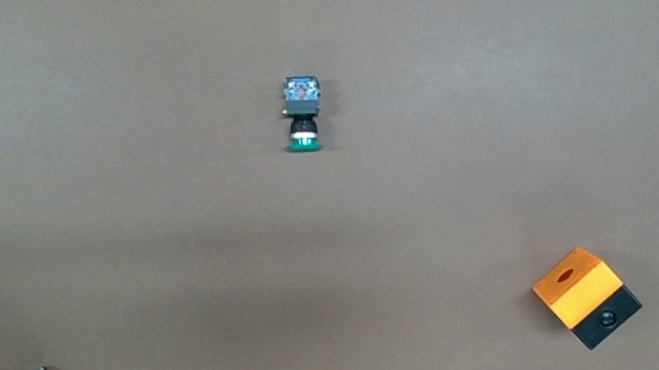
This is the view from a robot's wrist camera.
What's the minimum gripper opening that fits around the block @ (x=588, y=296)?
Around 8.9 cm
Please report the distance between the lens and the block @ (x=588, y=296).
Around 56.3 cm
